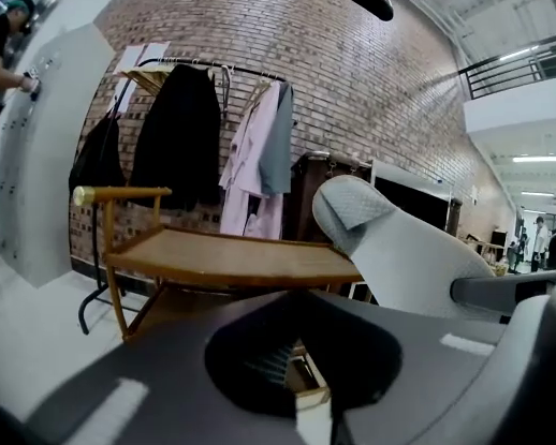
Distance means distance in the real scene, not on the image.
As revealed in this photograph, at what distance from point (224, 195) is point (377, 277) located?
950mm

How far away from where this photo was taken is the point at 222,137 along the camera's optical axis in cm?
92.5

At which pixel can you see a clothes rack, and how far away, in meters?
(203, 145), 0.759 meters

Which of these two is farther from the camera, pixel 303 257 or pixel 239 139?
pixel 239 139

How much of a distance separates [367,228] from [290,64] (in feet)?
4.485

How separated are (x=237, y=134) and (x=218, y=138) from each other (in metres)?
0.121

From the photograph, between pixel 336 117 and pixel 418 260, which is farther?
pixel 336 117

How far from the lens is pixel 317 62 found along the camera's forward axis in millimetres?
911

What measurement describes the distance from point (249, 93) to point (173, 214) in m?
0.922

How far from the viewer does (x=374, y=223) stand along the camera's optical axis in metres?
0.185

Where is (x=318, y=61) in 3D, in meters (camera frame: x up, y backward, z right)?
(1.275, -0.911, 0.280)

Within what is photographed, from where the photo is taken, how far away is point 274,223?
675 mm

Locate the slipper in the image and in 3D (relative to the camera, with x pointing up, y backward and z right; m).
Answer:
(407,252), at (-0.036, -0.145, 0.141)

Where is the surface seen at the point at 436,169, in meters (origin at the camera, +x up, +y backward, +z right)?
(0.587, -1.282, 1.793)

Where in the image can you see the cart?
[235,258]

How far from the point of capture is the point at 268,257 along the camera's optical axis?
412mm

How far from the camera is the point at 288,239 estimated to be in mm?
809

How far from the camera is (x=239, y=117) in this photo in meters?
0.917

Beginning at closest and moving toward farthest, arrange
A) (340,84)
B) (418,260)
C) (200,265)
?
(418,260) < (200,265) < (340,84)

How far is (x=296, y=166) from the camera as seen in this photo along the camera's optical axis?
0.797 metres
